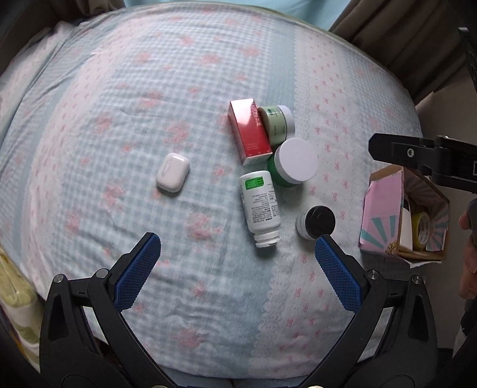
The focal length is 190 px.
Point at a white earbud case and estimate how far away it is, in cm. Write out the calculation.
Position in the image: (173, 172)
Endpoints: (164, 192), (181, 155)
Apparent size = √((181 − 164)² + (192 − 155)²) = 41 px
Real size ≈ 6.6 cm
Depth = focal length × real size ÷ apparent size = 190 × 6.6 ÷ 41 = 30.6 cm
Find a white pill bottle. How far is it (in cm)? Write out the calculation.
Position in the image: (260, 207)
Endpoints: (252, 172), (270, 245)
Apparent size = √((270 − 252)² + (245 − 172)²) = 75 px
Real size ≈ 11.2 cm
Depth = focal length × real size ÷ apparent size = 190 × 11.2 ÷ 75 = 28.4 cm
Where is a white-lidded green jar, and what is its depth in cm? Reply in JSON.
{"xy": [294, 163], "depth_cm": 26.9}
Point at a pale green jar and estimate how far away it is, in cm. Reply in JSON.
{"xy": [277, 123], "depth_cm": 27.4}
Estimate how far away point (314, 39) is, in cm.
43.1
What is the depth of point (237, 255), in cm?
27.9
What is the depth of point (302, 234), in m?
0.285
